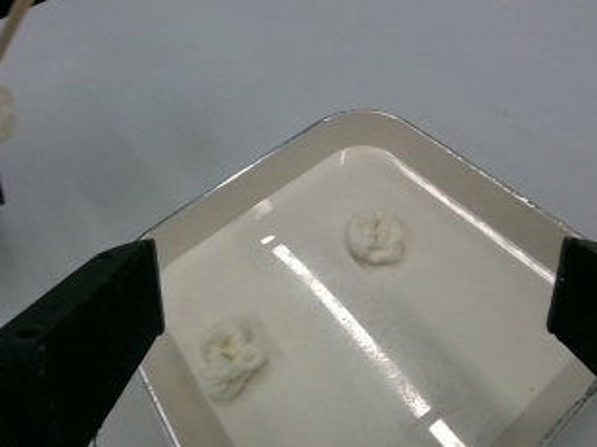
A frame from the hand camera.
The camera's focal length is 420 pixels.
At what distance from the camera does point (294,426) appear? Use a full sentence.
Point (294,426) has a depth from the camera of 13.9 cm.

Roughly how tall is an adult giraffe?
An adult giraffe is usually around 4.5 to 5.5 metres tall.

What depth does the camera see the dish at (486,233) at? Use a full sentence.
The dish at (486,233) appears at a camera distance of 16.8 cm.

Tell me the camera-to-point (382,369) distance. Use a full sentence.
Seen from the camera, point (382,369) lies at a depth of 14.4 cm.

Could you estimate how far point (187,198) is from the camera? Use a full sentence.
The estimated depth of point (187,198) from the camera is 21.3 cm.

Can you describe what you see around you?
A pale, shallow tray with a shiny rim sits on a light grey surface, and a couple of whitish, crumpled lumps rest inside it. Dark gripper fingers reach in from the left and right edges. Light is reflecting in bright streaks off the tray.

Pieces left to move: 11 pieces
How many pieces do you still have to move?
There are 11 pieces left to move.

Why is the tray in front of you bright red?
It isn't red; it's off-white.

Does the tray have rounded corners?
Yes, the tray's visible corners are rounded.

